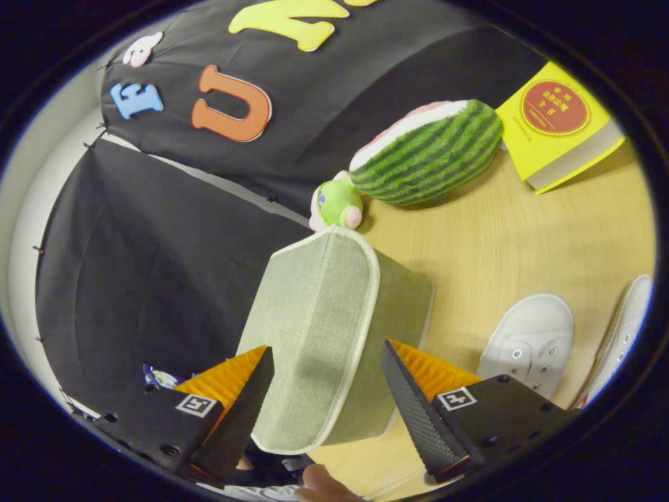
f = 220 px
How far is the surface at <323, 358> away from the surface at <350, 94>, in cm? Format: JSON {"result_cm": 61}
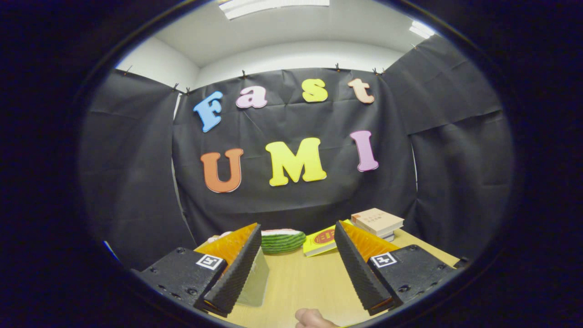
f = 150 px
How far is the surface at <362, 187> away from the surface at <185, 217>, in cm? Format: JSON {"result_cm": 137}
